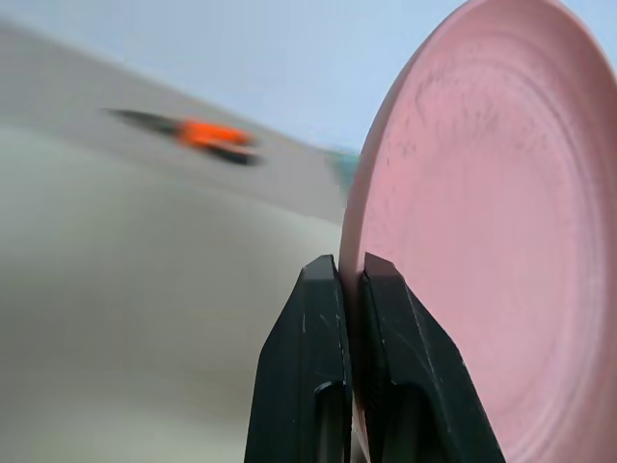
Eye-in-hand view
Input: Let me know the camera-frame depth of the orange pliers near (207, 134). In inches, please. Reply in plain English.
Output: 19.3 inches from the camera.
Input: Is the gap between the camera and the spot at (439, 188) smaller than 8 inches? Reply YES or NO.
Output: YES
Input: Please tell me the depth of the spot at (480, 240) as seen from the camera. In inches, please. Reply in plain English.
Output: Roughly 5.8 inches.
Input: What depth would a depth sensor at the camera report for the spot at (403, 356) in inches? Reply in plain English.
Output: The depth is 2.5 inches.
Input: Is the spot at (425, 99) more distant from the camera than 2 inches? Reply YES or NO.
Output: YES
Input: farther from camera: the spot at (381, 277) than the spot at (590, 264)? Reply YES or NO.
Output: NO
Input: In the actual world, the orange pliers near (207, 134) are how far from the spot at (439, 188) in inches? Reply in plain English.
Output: Straight line: 16.2 inches.
